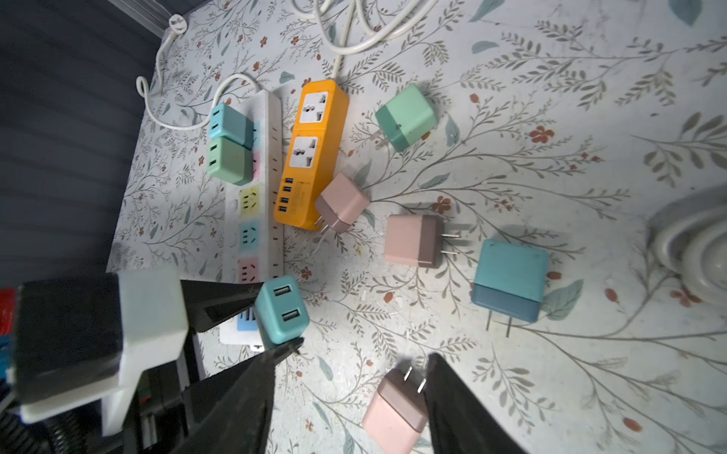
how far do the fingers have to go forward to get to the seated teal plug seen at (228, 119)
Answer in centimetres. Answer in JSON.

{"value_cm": 26.2}

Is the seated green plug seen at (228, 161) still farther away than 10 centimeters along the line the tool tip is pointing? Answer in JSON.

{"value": true}

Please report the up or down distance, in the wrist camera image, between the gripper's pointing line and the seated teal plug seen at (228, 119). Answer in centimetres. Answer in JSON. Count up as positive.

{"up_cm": 5.4}

